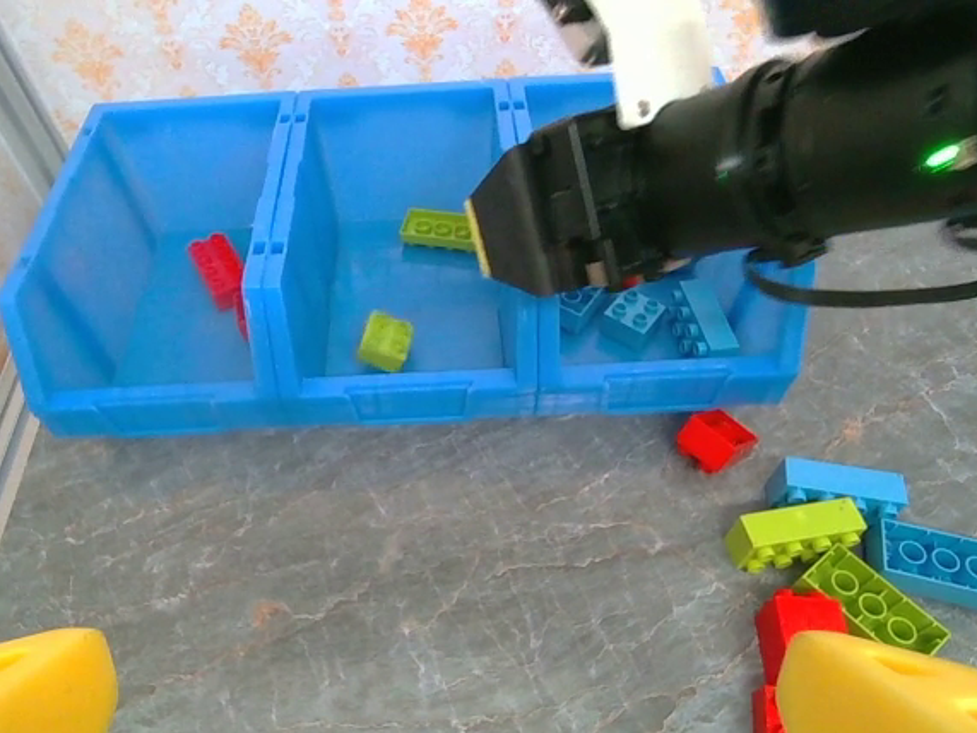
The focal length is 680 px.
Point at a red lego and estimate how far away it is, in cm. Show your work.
Position in the image: (793, 612)
Edges: (760, 649), (829, 598)
Span in the image = sqrt((829 - 760)^2 + (649 - 598)^2) = 86 px
Actual span ≈ 4.3 cm
Depth = focal length * actual span / span in the image = 680 * 4.3 / 86 = 34.0 cm
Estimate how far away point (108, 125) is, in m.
0.49
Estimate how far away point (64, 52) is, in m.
0.57
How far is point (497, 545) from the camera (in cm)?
39.6
